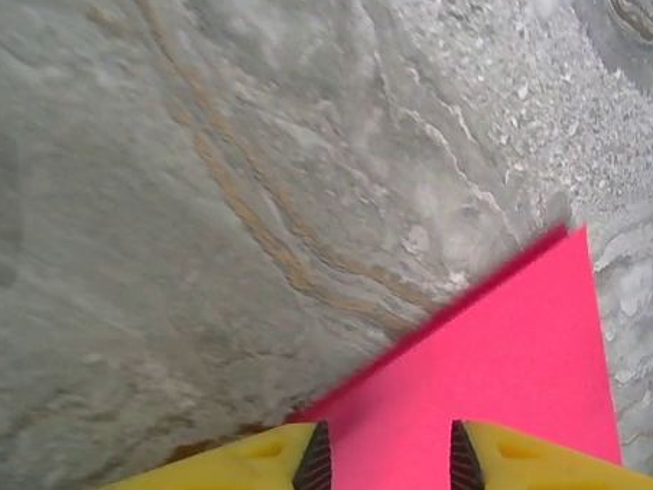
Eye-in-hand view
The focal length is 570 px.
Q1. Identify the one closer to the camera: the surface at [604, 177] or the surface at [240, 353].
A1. surface at [240, 353]

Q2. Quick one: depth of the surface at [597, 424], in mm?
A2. 153

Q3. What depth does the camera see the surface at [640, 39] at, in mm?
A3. 162

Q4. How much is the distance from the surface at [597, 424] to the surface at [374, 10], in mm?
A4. 126

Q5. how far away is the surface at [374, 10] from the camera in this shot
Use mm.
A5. 103

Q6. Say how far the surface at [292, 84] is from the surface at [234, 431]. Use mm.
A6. 56

